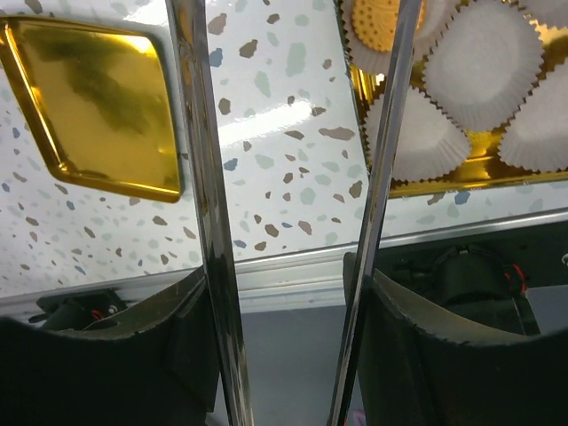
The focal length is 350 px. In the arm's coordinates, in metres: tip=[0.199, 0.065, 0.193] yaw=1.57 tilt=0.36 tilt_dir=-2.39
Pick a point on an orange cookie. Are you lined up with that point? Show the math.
Orange cookie: pixel (375, 17)
Where the gripper would land: (287, 260)
Offset right in the image ≈ 0.016 m
Offset up in the image ≈ 0.076 m
Image right, in the arm's axes = (cos(yaw), sin(yaw)) = (cos(1.57), sin(1.57)) = (0.001, 1.000)
Image up, in the arm's axes = (-sin(yaw), cos(yaw)) = (-1.000, 0.001)
Move = offset right × image right + offset up × image up = 0.016 × (0.001, 1.000) + 0.076 × (-1.000, 0.001) = (-0.076, 0.016) m
New position = tip + move = (0.199, 0.065) + (-0.076, 0.016) = (0.123, 0.081) m
Distance to move = √((-0.076)² + 0.016²) = 0.078 m
Lined up (within 0.02 m)? 0.078 ≥ 0.02, so no
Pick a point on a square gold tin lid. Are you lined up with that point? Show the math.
Square gold tin lid: pixel (90, 88)
Where the gripper would land: (287, 260)
Offset right in the image ≈ -0.255 m
Offset up in the image ≈ 0.008 m
Image right, in the arm's axes = (cos(yaw), sin(yaw)) = (cos(1.57), sin(1.57)) = (0.001, 1.000)
Image up, in the arm's axes = (-sin(yaw), cos(yaw)) = (-1.000, 0.001)
Move = offset right × image right + offset up × image up = -0.255 × (0.001, 1.000) + 0.008 × (-1.000, 0.001) = (-0.008, -0.255) m
New position = tip + move = (0.199, 0.065) + (-0.008, -0.255) = (0.191, -0.190) m
Distance to move = √((-0.008)² + (-0.255)²) = 0.255 m
Lined up (within 0.02 m)? 0.255 ≥ 0.02, so no
